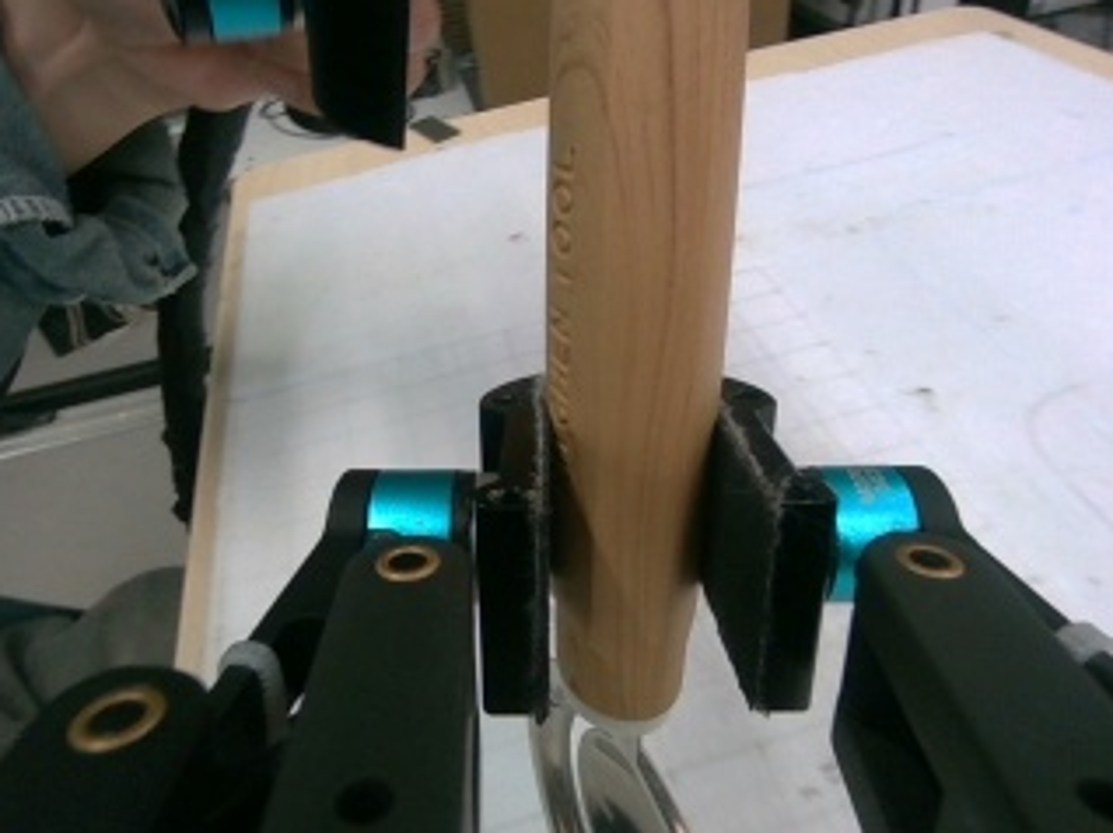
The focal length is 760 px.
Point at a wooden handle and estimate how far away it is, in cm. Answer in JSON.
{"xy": [649, 47], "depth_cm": 7.8}
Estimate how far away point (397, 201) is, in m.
0.448
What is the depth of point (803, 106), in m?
0.470
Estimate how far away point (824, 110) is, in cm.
46.0
